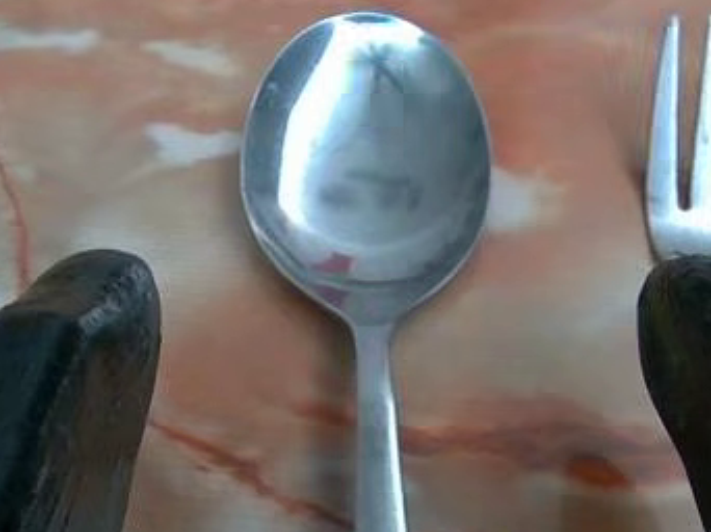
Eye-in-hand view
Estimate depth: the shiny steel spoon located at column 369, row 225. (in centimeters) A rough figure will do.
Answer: 12 cm
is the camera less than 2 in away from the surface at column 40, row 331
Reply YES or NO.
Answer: NO
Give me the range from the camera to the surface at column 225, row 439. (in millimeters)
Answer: 107 mm
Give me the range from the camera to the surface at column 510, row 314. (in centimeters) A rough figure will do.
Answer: 12 cm
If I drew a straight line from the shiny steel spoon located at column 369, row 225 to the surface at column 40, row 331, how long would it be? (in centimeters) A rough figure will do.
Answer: 6 cm
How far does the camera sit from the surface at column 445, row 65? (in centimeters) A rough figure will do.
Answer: 13 cm
